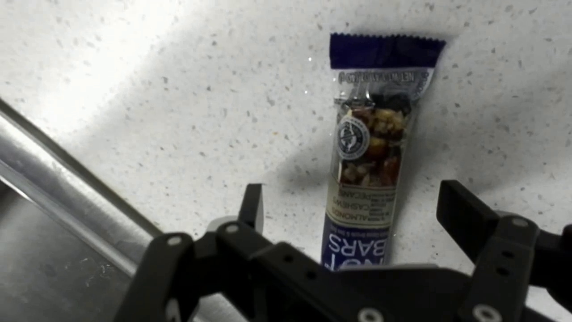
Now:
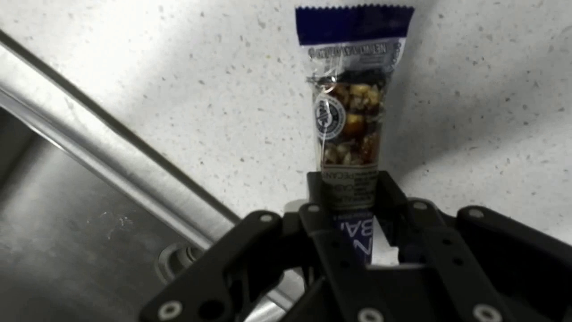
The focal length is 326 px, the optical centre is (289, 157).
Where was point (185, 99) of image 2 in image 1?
[184, 170]
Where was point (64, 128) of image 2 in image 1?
[49, 191]
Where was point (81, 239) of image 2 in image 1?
[57, 284]
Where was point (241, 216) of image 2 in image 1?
hidden
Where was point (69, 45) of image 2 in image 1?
[64, 110]
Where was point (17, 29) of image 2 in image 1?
[8, 91]
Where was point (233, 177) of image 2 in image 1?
hidden
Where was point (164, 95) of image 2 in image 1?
[162, 165]
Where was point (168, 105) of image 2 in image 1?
[166, 174]
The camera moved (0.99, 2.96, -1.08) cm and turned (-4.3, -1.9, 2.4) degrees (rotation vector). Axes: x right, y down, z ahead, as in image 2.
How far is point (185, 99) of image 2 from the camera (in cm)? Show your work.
In image 1: (184, 170)
Lens distortion: small
Corrected for the turn = (184, 170) rotated by (4.3, 1.9, -2.4) degrees = (196, 150)
Shift in y = 150 - 99 = 51 px
Pixels from centre = 150 - 157 = -7 px
Depth = (focal length · move down - pixels from centre · move ahead) / shift = (326 · 2.96 - (-7) · (-1.08)) / 51 = (964.96 - 7.56) / 51 = 957.4 / 51 = 18.8 cm
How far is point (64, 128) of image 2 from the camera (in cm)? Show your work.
In image 1: (49, 191)
Lens distortion: small
Corrected for the turn = (49, 191) rotated by (4.3, 1.9, -2.4) degrees = (68, 175)
Shift in y = 175 - 128 = 47 px
Pixels from centre = 175 - 157 = 18 px
Depth = (focal length · move down - pixels from centre · move ahead) / shift = (326 · 2.96 - 18 · (-1.08)) / 47 = (964.96 - (-19.44)) / 47 = 984.4 / 47 = 20.9 cm
